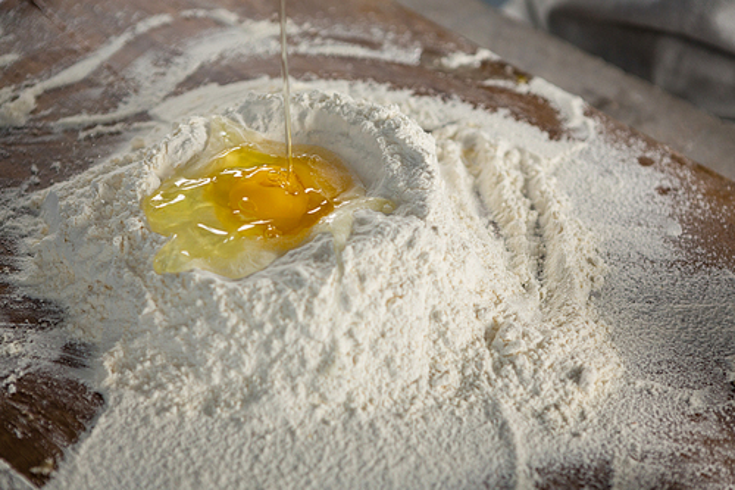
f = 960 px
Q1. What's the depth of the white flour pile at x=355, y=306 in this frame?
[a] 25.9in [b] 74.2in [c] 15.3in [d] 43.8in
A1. c

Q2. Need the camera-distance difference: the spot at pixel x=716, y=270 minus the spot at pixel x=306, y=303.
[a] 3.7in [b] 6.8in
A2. a

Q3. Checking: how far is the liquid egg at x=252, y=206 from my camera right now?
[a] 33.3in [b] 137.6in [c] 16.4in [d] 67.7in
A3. c

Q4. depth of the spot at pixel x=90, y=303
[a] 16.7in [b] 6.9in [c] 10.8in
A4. a

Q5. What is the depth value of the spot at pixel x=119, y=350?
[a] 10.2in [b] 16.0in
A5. b

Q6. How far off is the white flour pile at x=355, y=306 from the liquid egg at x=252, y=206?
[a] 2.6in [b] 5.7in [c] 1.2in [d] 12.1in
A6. a

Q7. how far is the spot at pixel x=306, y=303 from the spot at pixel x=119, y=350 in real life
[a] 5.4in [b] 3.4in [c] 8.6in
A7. b

